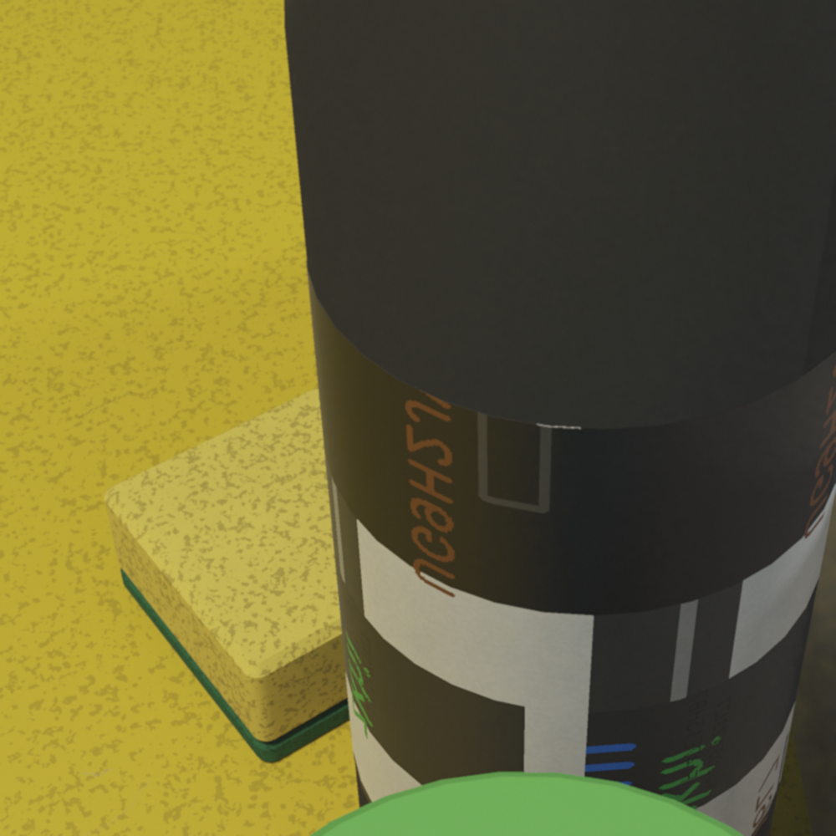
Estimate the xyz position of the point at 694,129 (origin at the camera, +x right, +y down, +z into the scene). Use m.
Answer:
(0.029, -0.030, 0.181)

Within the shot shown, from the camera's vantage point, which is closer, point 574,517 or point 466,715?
point 574,517

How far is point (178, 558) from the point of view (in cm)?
35.5

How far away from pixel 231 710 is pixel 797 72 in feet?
0.703

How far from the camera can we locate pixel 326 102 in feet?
0.645

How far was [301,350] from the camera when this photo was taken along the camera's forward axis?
447mm

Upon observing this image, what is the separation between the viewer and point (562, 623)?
232 mm

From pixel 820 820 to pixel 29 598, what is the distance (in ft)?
0.579

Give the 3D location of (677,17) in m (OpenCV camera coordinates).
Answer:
(0.026, -0.041, 0.177)

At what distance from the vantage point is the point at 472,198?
188 mm

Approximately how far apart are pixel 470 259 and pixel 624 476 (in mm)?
36

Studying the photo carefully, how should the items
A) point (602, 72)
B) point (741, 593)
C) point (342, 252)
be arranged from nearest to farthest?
point (602, 72)
point (342, 252)
point (741, 593)

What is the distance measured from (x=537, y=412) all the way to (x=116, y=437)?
0.236 m

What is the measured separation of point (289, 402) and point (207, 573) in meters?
0.052

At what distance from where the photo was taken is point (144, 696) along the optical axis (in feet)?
1.208

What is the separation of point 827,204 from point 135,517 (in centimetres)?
20.4

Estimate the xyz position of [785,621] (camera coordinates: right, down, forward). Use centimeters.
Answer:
(5.3, 2.9, 25.1)

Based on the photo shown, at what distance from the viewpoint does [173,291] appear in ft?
1.529

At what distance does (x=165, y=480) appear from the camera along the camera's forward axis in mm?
372

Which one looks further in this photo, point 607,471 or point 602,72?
point 607,471

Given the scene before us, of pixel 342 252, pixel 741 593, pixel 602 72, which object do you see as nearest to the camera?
pixel 602 72

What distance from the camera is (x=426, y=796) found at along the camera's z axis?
0.184 metres

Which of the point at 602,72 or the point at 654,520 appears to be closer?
the point at 602,72
